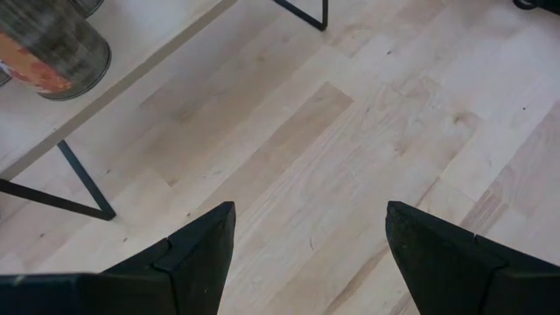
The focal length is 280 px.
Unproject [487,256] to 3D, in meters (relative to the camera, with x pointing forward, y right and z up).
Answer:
(0.062, 0.046, -0.021)

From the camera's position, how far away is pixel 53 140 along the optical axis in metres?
0.243

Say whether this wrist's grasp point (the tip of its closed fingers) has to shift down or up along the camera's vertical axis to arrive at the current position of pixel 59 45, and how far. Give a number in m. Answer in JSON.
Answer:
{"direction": "up", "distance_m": 0.106}

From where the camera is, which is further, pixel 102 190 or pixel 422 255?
pixel 102 190

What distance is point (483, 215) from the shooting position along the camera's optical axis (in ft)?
1.018

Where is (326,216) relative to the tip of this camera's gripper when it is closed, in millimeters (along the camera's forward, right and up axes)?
(221, 42, -46)

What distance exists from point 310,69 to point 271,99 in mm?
72

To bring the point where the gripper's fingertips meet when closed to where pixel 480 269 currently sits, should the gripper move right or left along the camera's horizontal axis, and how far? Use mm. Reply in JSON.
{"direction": "right", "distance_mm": 32}

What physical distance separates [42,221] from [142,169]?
14.7 cm

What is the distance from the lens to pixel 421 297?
0.272 ft

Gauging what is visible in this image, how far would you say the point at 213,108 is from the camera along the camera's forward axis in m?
0.405

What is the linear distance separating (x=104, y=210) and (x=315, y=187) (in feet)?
0.898

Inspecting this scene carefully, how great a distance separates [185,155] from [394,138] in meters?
0.274

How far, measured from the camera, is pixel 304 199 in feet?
1.119

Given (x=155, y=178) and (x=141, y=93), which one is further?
(x=141, y=93)

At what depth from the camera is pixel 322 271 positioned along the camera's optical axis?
0.310m

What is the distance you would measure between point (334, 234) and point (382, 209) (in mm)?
62

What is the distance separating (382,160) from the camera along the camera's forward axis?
347 mm

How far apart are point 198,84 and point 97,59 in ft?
0.602

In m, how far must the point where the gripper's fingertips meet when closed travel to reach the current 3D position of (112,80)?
0.233

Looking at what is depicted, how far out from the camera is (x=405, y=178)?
1.101 ft

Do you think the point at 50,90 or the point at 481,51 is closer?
the point at 50,90

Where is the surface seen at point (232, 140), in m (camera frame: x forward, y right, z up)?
(0.382, -0.067, 0.027)

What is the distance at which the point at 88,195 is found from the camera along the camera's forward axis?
14.90 inches

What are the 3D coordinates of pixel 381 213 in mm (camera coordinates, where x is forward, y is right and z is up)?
(325, 113, -61)

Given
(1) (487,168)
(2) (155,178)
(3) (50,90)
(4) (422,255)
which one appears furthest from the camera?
(2) (155,178)

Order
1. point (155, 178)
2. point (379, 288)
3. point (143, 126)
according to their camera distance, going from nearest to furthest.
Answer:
point (379, 288), point (155, 178), point (143, 126)
